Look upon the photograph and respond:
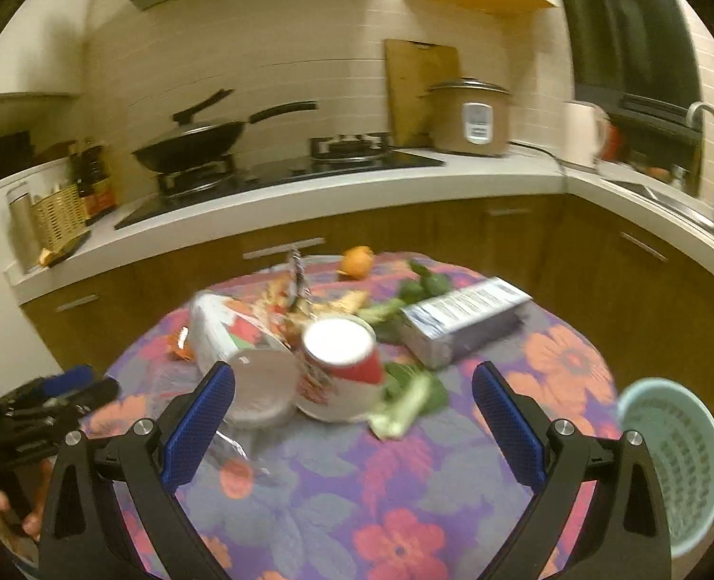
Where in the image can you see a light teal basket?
(671, 466)

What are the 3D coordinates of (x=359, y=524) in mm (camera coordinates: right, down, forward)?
(2, 159, 151)

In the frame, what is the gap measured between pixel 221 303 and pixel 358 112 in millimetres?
940

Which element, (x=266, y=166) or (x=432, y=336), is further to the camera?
(x=266, y=166)

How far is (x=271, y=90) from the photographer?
79.0 centimetres

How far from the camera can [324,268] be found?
1.474 ft

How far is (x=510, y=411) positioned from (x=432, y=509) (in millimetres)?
136

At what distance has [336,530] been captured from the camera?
14.8cm

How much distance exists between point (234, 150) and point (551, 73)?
134.0 centimetres

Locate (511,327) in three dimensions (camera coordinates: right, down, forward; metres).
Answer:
(0.163, 0.040, 0.278)

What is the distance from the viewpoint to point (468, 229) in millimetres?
592

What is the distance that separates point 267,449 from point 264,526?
2.70 inches

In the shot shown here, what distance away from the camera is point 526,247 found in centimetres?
66.9

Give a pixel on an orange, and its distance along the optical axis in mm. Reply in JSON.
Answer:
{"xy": [357, 262], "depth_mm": 401}

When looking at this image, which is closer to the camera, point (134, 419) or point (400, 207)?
point (134, 419)

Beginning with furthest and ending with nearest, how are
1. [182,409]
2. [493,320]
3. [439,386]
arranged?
[493,320] > [439,386] > [182,409]

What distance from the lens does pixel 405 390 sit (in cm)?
22.9

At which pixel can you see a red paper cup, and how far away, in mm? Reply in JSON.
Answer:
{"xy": [343, 353], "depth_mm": 193}

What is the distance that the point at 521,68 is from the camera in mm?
844

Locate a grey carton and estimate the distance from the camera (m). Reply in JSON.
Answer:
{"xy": [467, 320], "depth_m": 0.256}

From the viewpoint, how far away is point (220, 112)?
2.541 feet
